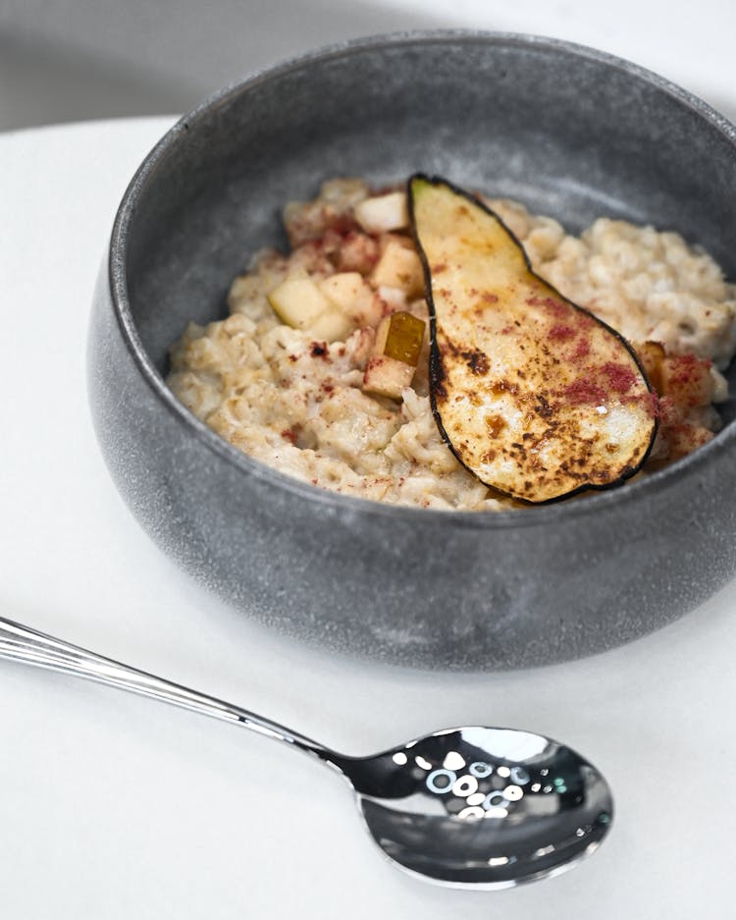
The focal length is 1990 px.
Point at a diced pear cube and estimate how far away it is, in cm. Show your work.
Location: (394, 344)
Opposite edges: (380, 395), (408, 313)
Span in the image = √((408 - 380)² + (395 - 313)²) = 87 px
Actual span ≈ 2.2 cm
Depth = focal length × actual span / span in the image = 1990 × 2.2 / 87 = 50.3 cm
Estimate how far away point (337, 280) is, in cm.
54.3
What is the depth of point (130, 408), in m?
0.46
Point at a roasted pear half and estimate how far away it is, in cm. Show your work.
Location: (523, 360)
Opposite edges: (411, 178), (600, 487)
Span in the image = √((600 - 411)² + (487 - 178)²) = 362 px
Actual span ≈ 9.4 cm
Depth = focal length × actual span / span in the image = 1990 × 9.4 / 362 = 51.7 cm
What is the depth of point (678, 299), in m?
0.54
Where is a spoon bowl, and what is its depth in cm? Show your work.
Location: (483, 806)
Opposite edges: (357, 798), (612, 814)
Span in the image = √((612 - 357)² + (814 - 798)²) = 256 px
Actual span ≈ 5.8 cm
Depth = focal length × actual span / span in the image = 1990 × 5.8 / 256 = 45.1 cm
